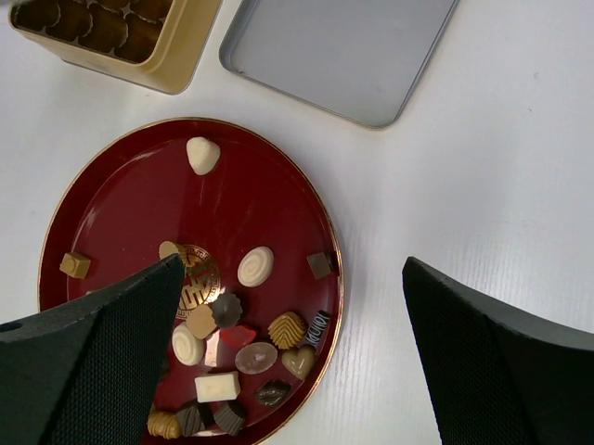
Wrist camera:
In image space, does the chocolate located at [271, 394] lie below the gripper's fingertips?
yes

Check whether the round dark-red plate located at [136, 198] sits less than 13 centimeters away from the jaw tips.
no

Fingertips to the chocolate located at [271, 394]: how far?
20 centimeters

